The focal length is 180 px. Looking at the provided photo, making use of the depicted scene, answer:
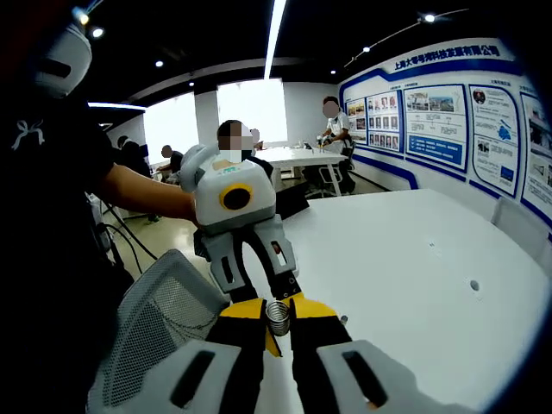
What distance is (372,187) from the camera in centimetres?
328.4

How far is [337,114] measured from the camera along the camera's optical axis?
228.2cm

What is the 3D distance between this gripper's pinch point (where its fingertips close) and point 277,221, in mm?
81

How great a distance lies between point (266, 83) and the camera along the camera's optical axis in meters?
3.714

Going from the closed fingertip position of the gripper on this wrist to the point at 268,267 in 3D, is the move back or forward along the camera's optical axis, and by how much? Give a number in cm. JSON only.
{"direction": "forward", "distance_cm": 3.9}

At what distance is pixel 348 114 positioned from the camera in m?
3.772

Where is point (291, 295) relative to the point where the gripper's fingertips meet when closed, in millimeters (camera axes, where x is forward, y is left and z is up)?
(17, -6, -7)

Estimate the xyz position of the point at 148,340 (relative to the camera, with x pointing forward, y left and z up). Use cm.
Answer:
(16.4, 19.0, -18.5)

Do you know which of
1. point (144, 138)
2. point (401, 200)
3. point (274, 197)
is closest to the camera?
point (274, 197)

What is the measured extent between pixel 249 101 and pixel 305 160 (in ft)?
9.795

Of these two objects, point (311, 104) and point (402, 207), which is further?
point (311, 104)

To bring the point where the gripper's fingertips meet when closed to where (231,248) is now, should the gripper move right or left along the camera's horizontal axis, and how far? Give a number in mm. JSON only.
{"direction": "left", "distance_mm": 49}

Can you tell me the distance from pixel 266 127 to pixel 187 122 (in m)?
2.095

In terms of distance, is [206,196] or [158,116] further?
[158,116]

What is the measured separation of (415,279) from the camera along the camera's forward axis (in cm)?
32.2

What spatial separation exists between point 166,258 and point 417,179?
9.739 feet

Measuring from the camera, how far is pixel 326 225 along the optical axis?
609 mm

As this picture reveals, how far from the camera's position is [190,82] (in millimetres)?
3028

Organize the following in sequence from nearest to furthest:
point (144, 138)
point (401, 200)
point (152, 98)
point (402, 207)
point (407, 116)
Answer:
point (402, 207), point (401, 200), point (407, 116), point (152, 98), point (144, 138)

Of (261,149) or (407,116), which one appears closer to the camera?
(407,116)

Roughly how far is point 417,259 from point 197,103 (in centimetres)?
510.4

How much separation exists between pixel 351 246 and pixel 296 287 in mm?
387

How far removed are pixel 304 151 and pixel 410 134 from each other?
177.7 cm

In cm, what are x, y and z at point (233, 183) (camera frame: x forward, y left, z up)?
(13.5, 3.5, 2.3)

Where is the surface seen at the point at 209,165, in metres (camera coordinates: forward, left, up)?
(0.146, 0.061, 0.042)

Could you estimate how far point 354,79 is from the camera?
301.9 cm

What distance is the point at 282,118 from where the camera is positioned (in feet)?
13.529
